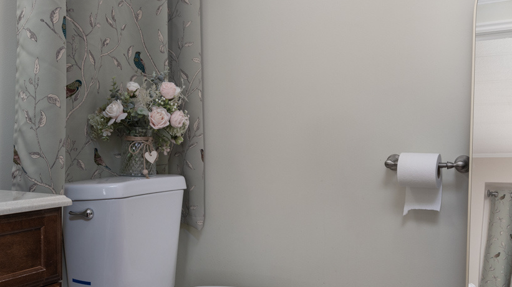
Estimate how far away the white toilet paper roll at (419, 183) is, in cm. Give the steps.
Edges: (406, 152), (406, 214)
Real span ≈ 19.5 cm
Apparent span = 214 - 152 = 62 px
Focal length ≈ 540 px
Depth = focal length × real span / apparent span = 540 × 19.5 / 62 = 169.8 cm
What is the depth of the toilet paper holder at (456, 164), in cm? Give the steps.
Edges: (384, 163), (469, 164)
Real span ≈ 25.8 cm
Apparent span = √((469 - 384)² + (164 - 163)²) = 85 px
Depth = focal length × real span / apparent span = 540 × 25.8 / 85 = 163.9 cm
